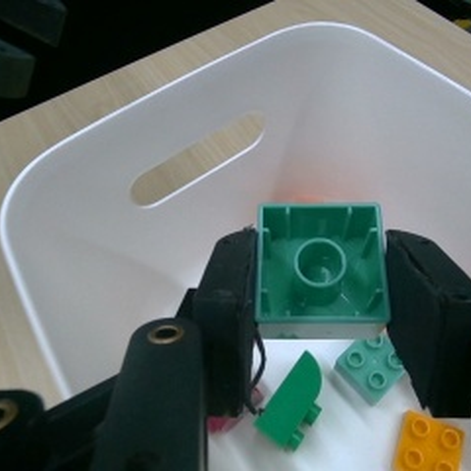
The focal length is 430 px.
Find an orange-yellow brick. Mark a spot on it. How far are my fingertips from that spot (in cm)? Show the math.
Where the fingertips would meet: pixel (317, 259), depth ≈ 11.2 cm
Orange-yellow brick: pixel (426, 438), depth ≈ 22.9 cm
Ahead = object depth − fingertip depth = 22.9 − 11.2 = 11.7 cm
Right of the fingertips ≈ 6.8 cm
Down from the fingertips ≈ 10.4 cm
Straight-line distance = √(ahead² + right² + down²) = √(11.7² + 6.8² + 10.4²) = 17.1 cm
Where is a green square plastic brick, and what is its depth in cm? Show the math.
Pixel: (320, 263)
Opposite edges: (321, 205), (321, 338)
Apparent size = 338 − 205 = 133 px
Physical size ≈ 3.1 cm
Distance from the camera = focal length × physical size ÷ apparent size = 430 × 3.1 ÷ 133 = 10.0 cm
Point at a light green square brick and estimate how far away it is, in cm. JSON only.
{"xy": [369, 373], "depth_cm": 23.6}
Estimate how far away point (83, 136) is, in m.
0.176
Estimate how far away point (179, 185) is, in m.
0.349
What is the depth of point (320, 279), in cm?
10.6
